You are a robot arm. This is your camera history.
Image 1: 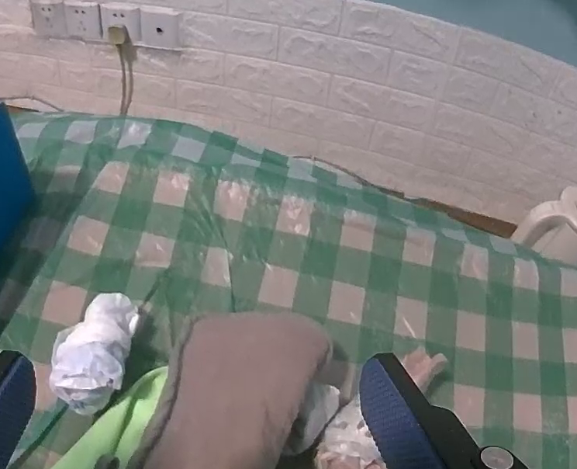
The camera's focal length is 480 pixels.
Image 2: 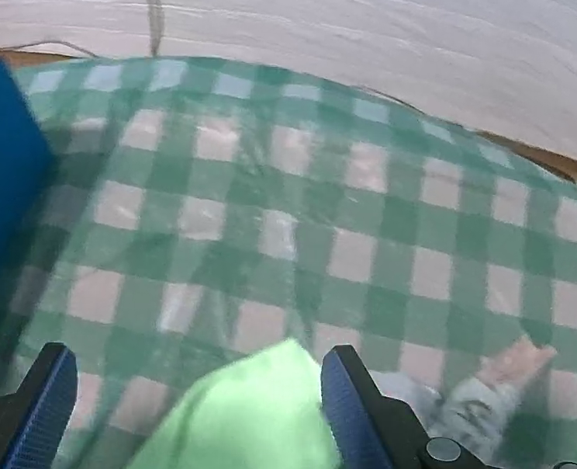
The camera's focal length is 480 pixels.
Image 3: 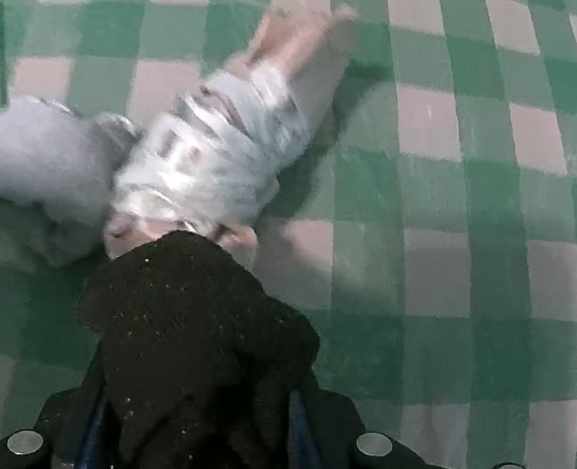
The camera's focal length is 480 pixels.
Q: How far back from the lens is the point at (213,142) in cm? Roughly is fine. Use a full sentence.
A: The point at (213,142) has a depth from the camera of 14cm.
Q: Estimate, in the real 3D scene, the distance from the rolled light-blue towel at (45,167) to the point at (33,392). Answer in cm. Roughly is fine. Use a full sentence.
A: The distance separating the rolled light-blue towel at (45,167) and the point at (33,392) is roughly 8cm.
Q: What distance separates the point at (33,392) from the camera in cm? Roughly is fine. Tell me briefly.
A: From the lens, the point at (33,392) is about 15cm away.
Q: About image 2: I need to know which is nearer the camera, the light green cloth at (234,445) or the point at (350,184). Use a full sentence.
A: Looking at the light green cloth at (234,445) and the point at (350,184), what sits nearer the lens is the light green cloth at (234,445).
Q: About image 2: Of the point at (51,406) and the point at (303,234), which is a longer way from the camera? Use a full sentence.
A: Between the point at (303,234) and the point at (51,406), the one that lies farther from the camera is the point at (303,234).
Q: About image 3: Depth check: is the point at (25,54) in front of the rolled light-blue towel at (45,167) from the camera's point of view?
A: No
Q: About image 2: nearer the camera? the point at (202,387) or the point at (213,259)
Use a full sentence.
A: Of the point at (213,259) and the point at (202,387), the one nearer the lens is the point at (202,387).
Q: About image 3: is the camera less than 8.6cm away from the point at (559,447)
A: No
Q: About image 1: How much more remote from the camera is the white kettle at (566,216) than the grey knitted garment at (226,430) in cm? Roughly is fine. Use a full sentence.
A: The depth offset of the white kettle at (566,216) relative to the grey knitted garment at (226,430) is 47cm.
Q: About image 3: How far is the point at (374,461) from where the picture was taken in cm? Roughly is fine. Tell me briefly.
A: The camera depth at the point at (374,461) is 7cm.
